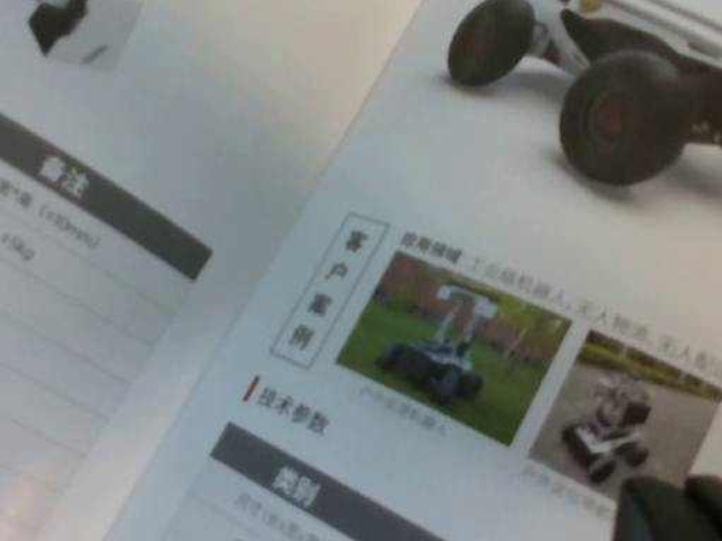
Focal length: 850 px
(1) What's the camera depth reading for the surface at (280, 136)? [centimetres] Number only.
Solution: 18.4
(2) Is the surface at (301, 82) located more distant from the camera compared to the surface at (50, 442)?
Solution: Yes
(3) For this image, determine the depth of the surface at (281, 387). [centimetres] Number only.
Solution: 16.8
(4) How far back from the lens is the surface at (57, 319)? [centimetres] Number only.
Solution: 16.4
(5) Estimate the distance between the camera and the printed page at (452, 181). [centimetres] Number only.
Solution: 17.7
(6) Is the surface at (267, 480) out past 30 cm from the camera?
Solution: No
(7) what is distance between the surface at (281, 387) and the printed page at (452, 181)
[centimetres] Number only.
Solution: 5.5
(8) Quick one: depth of the surface at (352, 332)? [centimetres] Number only.
Solution: 16.9
